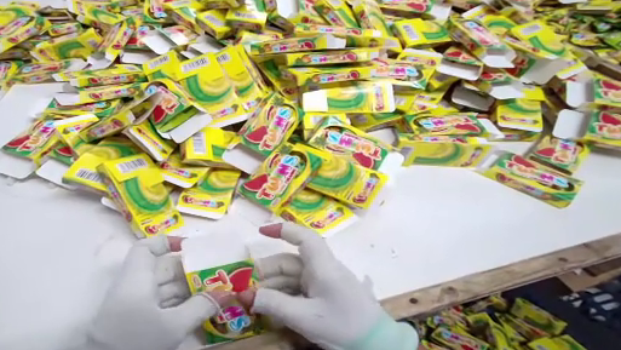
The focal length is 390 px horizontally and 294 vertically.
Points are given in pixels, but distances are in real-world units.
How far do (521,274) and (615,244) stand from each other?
0.13 meters

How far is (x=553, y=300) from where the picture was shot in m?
1.09

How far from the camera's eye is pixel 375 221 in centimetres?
45.5

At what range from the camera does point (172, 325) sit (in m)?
0.27

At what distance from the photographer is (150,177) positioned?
386 millimetres

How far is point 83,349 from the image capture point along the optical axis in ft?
0.80

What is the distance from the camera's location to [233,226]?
0.43 m

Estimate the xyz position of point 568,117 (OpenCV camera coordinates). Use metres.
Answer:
(0.350, -0.110, 0.622)

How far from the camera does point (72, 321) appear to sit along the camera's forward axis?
32.6cm

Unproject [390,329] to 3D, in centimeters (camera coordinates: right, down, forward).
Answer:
(5.1, 14.4, 30.0)

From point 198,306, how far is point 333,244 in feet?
0.57

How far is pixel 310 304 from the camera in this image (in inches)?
11.74

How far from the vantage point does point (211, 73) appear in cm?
44.0

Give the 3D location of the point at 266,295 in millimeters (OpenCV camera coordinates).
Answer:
(-38, 124, 307)
